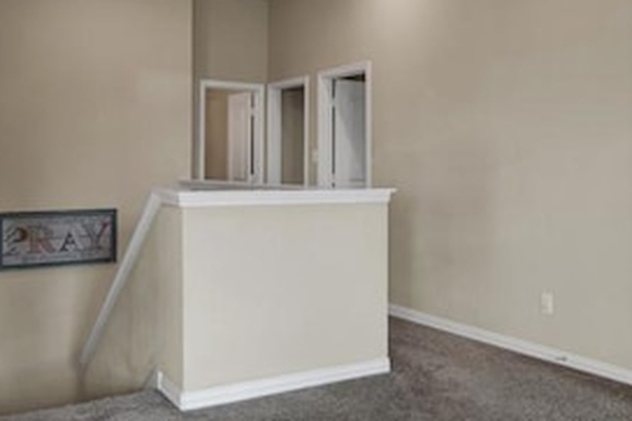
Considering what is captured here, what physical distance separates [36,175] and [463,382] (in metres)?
4.00

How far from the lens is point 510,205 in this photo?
184 inches

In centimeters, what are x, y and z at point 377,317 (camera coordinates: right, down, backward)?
(35, 59, -423)

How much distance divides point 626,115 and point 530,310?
4.38ft

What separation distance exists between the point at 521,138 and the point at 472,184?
54 cm

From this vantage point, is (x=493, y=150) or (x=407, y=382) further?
(x=493, y=150)

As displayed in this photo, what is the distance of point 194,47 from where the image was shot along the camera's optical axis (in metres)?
7.14

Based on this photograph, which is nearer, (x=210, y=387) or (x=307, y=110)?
(x=210, y=387)

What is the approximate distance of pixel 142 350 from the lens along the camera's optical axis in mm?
4470

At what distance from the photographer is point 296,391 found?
3.92 metres

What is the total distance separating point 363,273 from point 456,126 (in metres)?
1.50

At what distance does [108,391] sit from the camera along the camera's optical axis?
5.87m

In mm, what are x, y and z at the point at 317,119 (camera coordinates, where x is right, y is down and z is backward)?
(22, -832, -6738)

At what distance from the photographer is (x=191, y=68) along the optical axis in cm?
700

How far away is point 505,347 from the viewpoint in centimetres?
472

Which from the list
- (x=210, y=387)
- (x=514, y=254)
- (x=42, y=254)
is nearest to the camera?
(x=210, y=387)

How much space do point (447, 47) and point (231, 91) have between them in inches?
125

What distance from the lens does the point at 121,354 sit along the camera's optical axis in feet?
17.2

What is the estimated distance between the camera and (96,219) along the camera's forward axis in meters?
6.51

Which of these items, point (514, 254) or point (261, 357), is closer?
point (261, 357)

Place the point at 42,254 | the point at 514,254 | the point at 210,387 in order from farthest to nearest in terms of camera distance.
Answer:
the point at 42,254
the point at 514,254
the point at 210,387

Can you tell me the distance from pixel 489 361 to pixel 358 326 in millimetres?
862

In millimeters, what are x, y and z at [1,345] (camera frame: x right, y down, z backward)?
(-2490, 1052, -6209)
